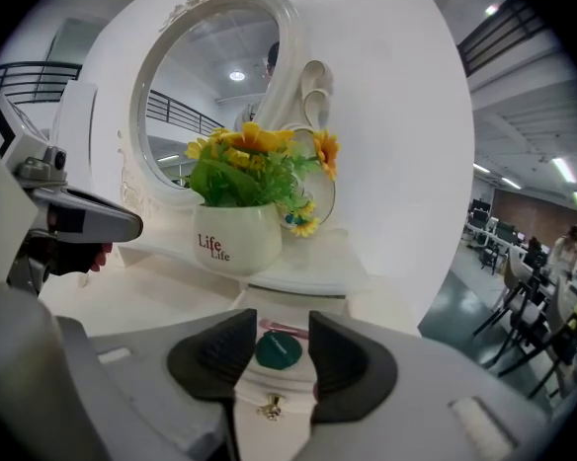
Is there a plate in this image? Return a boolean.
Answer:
False
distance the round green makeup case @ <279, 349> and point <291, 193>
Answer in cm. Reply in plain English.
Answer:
Roughly 17.8 cm.
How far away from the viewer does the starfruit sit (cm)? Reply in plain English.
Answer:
I don't see a starfruit.
